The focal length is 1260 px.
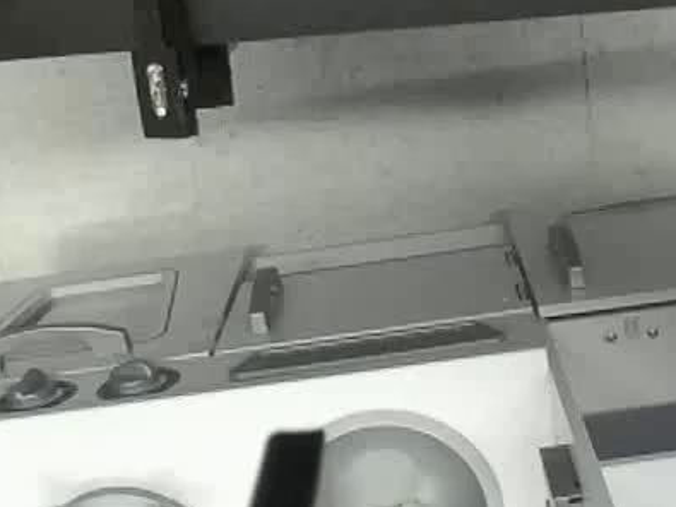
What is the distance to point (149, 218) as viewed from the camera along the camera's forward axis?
1.30m

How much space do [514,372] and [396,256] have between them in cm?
35.1

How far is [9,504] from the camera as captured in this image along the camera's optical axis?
2.860 feet

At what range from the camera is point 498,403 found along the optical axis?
0.84 metres

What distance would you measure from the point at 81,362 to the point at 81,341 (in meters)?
0.04

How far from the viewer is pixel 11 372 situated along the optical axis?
952mm

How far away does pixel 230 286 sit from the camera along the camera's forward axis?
1121 millimetres

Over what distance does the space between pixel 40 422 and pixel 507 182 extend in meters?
0.59

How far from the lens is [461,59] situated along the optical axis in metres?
1.25

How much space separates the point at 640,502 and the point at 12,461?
0.43m

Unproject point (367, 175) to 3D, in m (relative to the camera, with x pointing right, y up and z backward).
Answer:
(0.031, 0.078, -1.285)

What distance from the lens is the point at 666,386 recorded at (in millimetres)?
925

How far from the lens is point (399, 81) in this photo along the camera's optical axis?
1.26 metres

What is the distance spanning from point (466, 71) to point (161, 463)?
565mm

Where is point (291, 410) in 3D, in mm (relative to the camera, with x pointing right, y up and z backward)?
(-30, -106, -848)

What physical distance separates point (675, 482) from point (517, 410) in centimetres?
17.5

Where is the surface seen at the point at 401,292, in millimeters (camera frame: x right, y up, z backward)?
(54, -33, -1045)

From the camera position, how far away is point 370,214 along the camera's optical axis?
1.30 meters
